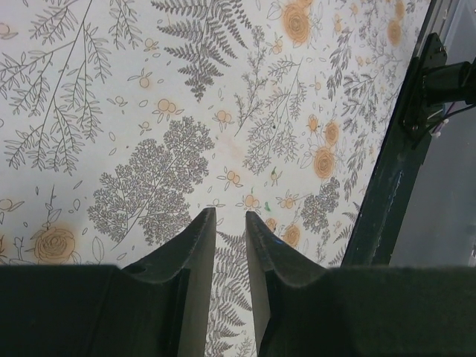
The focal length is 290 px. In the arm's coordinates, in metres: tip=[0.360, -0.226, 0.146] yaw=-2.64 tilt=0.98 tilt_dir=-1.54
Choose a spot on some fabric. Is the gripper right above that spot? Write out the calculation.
Fabric: at (149, 113)
Going straight down, the gripper lands at: (149, 196)
Error right in the picture ≈ 0.000 m
Error up in the picture ≈ 0.072 m
Picture right, in the arm's axes = (cos(yaw), sin(yaw)) = (cos(-2.64), sin(-2.64)) = (-0.877, -0.481)
Picture up, in the arm's axes = (-sin(yaw), cos(yaw)) = (0.481, -0.877)
Move = error right * picture right + error up * picture up = 0.000 * (-0.877, -0.481) + 0.072 * (0.481, -0.877) = (0.035, -0.063) m
Target = tip + move = (0.360, -0.226) + (0.035, -0.063) = (0.395, -0.289) m
Distance to move = sqrt(0.035^2 + (-0.063)^2) = 0.072 m
Lined up (within 0.02 m)? 0.072 >= 0.02, so no
